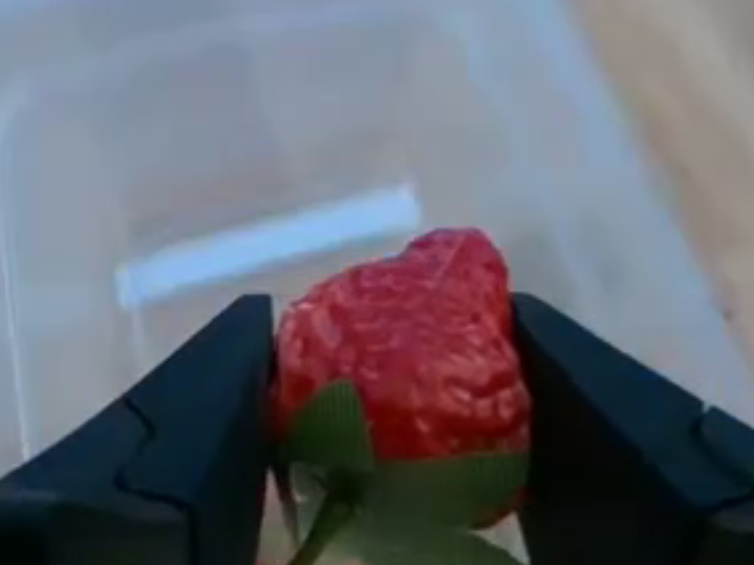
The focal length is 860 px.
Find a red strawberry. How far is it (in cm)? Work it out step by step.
Position in the image: (394, 327)
Edges: (278, 356), (510, 337)
Apparent size = sqrt((510 - 278)^2 + (356 - 337)^2) = 233 px
Physical size: about 2.4 cm
Depth = focal length * physical size / apparent size = 860 * 2.4 / 233 = 8.9 cm
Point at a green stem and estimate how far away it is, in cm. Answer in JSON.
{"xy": [335, 513], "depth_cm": 8.6}
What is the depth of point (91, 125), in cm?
26.0
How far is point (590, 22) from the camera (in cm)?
27.7
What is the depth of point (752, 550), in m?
0.06
